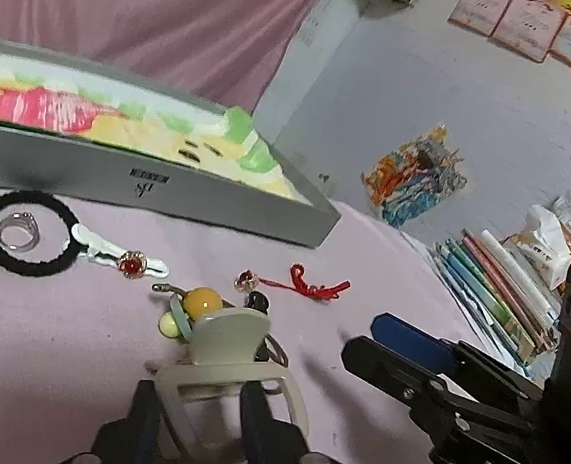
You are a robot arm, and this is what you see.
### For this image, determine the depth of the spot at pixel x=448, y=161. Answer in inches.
Somewhere near 43.3 in.

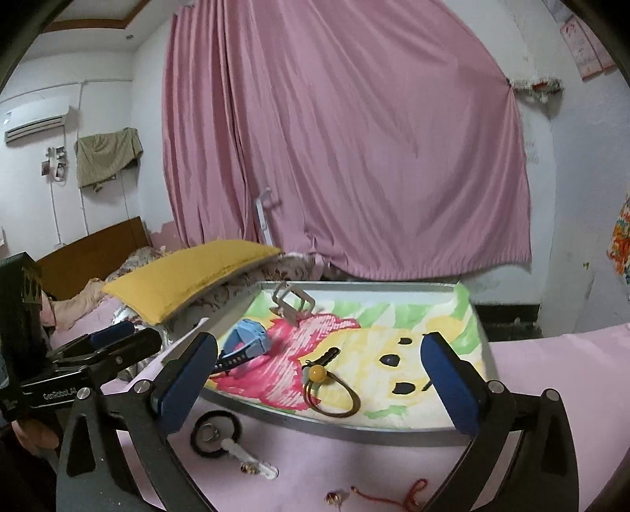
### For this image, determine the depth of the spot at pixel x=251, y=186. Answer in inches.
Somewhere near 56.0 in.

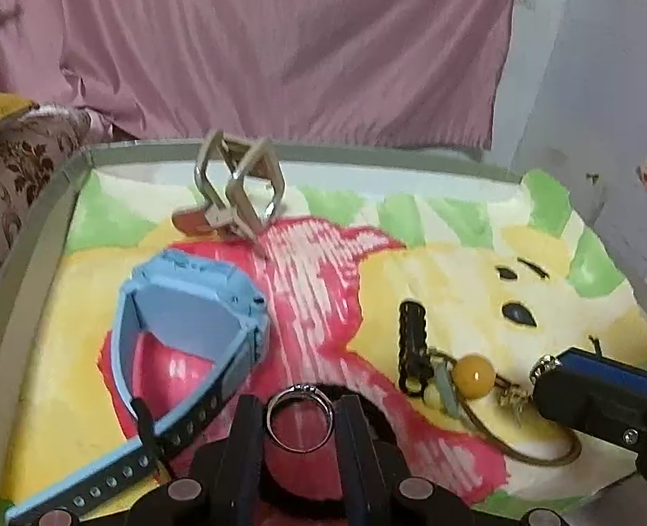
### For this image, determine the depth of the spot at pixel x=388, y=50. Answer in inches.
Somewhere near 43.9 in.

